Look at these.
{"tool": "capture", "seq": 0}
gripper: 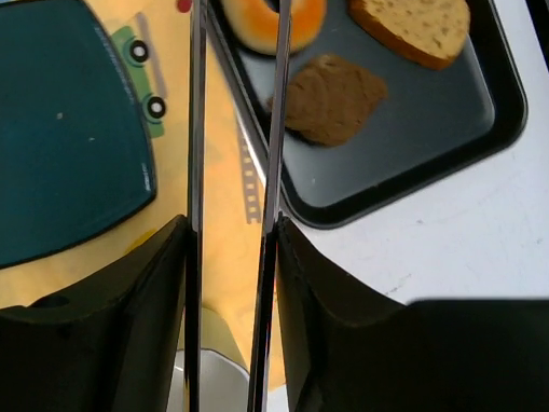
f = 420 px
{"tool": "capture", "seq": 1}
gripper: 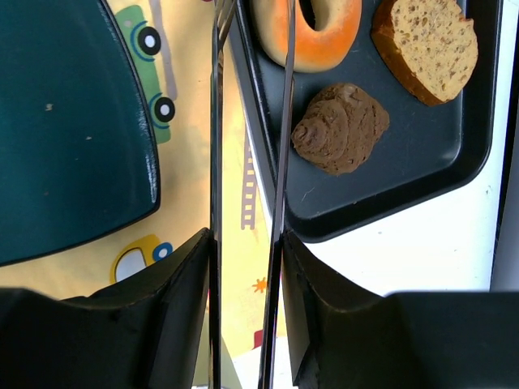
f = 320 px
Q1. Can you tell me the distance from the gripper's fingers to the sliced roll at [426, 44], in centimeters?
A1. approx 24.0 cm

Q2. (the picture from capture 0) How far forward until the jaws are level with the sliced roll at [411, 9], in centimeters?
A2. Approx. 25.5 cm.

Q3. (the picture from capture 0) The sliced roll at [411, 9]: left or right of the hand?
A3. It's right for the sliced roll at [411, 9].

